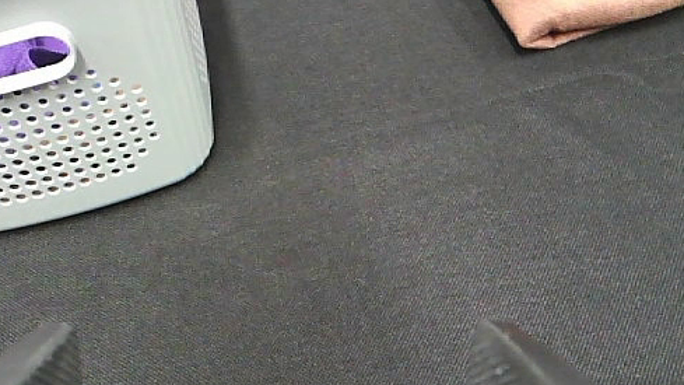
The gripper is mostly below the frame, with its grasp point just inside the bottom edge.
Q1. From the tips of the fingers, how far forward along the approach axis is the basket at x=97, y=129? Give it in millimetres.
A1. roughly 294 millimetres

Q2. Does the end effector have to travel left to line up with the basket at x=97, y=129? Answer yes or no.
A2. yes

